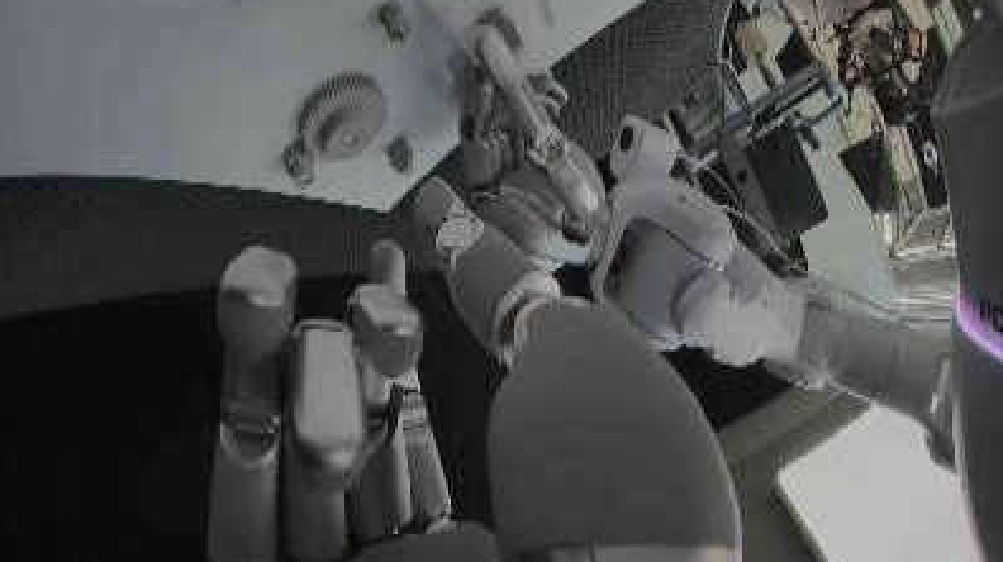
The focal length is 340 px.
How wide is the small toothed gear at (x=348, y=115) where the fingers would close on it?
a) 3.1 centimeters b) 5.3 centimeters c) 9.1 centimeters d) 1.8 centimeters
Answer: b
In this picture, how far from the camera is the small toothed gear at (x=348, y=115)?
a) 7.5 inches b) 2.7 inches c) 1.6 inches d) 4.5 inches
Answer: a
